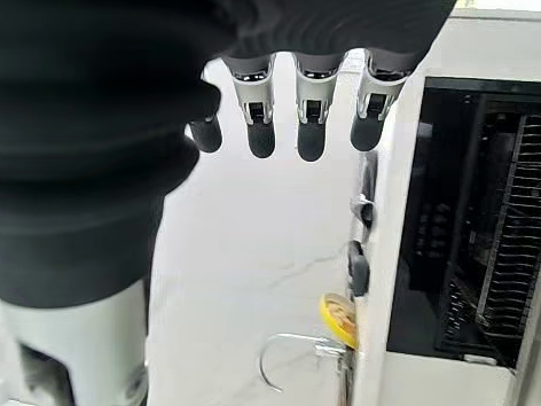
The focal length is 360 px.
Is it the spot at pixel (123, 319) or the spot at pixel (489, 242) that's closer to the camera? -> The spot at pixel (123, 319).
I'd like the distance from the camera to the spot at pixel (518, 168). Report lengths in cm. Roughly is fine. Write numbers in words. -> Sixty-two centimetres.
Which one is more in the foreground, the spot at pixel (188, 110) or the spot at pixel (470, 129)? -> The spot at pixel (188, 110).
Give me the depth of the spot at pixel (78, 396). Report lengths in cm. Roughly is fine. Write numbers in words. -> Seven centimetres.
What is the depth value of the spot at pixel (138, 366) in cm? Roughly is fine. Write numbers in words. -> Eight centimetres.
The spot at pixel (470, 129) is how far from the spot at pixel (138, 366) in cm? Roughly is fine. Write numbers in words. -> Sixty-eight centimetres.
